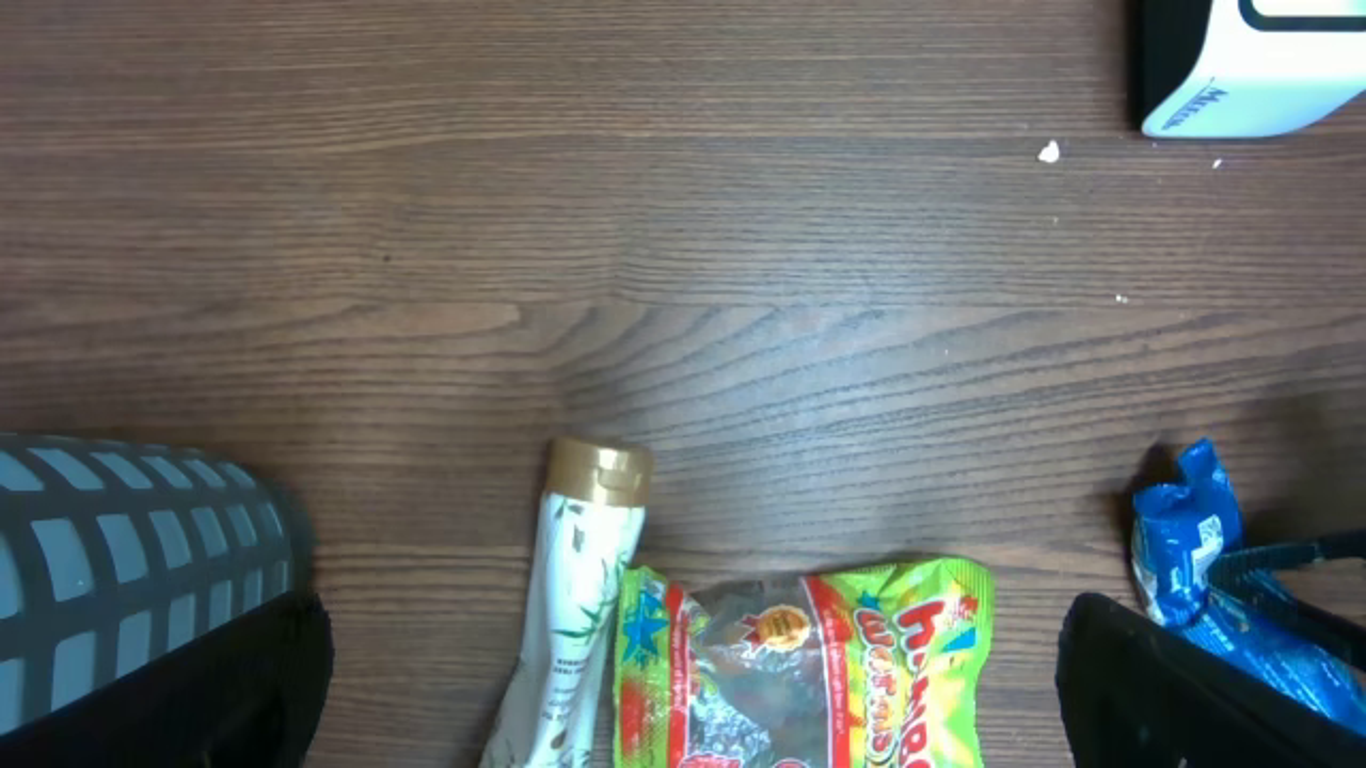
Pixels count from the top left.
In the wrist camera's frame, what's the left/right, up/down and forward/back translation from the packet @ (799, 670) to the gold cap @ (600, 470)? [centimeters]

left by 8.7, up by 8.9, back by 0.3

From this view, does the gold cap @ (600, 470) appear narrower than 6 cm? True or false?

True

